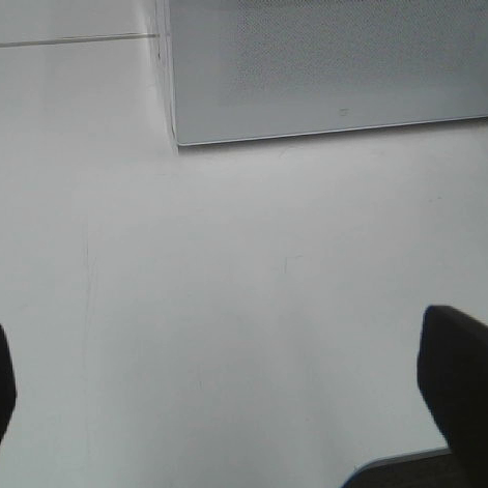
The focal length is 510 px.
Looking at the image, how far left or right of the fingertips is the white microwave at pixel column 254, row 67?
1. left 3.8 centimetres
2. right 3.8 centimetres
2. right 3.8 centimetres
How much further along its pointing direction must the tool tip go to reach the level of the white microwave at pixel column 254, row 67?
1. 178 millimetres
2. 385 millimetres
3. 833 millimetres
2. 385 millimetres
